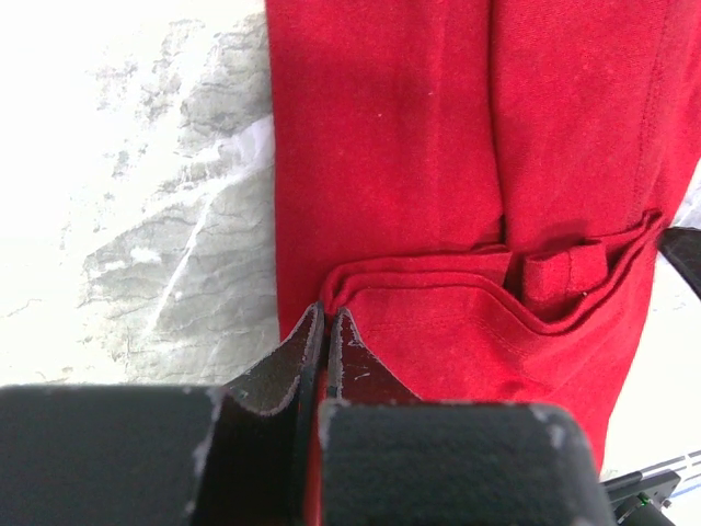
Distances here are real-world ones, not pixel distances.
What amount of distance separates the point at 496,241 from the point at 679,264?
13.5cm

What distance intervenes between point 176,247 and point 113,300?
2.8 cm

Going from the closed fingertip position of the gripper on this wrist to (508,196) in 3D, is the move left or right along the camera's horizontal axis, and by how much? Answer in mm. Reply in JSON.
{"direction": "right", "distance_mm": 73}

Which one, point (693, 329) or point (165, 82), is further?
point (693, 329)

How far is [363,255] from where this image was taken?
168mm

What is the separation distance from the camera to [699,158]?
237 mm

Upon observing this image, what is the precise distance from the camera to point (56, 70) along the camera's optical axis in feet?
0.367

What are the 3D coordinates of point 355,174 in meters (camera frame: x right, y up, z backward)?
(0.002, 0.033, -0.153)

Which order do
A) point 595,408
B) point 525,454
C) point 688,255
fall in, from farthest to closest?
point 595,408, point 688,255, point 525,454

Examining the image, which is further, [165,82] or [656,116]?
[656,116]

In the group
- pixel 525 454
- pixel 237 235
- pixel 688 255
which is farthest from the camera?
pixel 688 255

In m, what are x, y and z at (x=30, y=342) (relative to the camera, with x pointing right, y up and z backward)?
(-0.104, -0.025, -0.139)

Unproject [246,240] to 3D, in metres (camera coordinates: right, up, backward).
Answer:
(-0.037, 0.009, -0.155)

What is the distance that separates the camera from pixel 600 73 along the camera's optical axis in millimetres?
168

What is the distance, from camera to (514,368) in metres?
0.210

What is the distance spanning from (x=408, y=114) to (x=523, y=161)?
54 mm

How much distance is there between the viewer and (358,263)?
166 mm

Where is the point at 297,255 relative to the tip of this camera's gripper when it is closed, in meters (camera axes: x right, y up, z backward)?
(-0.013, 0.021, -0.011)

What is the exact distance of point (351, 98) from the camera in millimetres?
143

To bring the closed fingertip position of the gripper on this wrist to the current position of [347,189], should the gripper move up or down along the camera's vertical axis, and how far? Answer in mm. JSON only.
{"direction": "up", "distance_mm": 45}

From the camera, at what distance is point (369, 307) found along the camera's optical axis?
0.566ft

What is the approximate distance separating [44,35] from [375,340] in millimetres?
145

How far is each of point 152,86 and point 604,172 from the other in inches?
7.32

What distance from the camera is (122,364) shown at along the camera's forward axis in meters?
0.155

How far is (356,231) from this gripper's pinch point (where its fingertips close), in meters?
0.034

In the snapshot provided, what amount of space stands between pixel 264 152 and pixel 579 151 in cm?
13.2

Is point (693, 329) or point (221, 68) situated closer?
point (221, 68)
